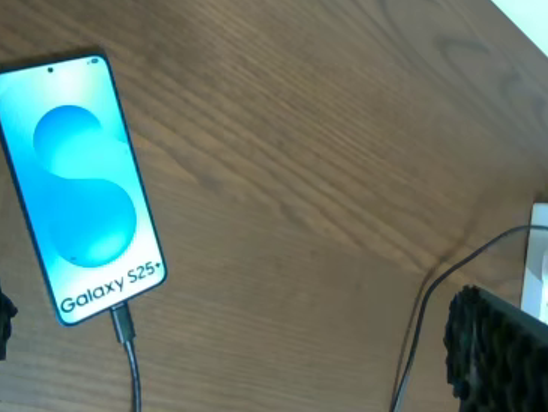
the phone at 54,103 less than 12cm from the end effector fingertips
[A] Yes
[B] No
B
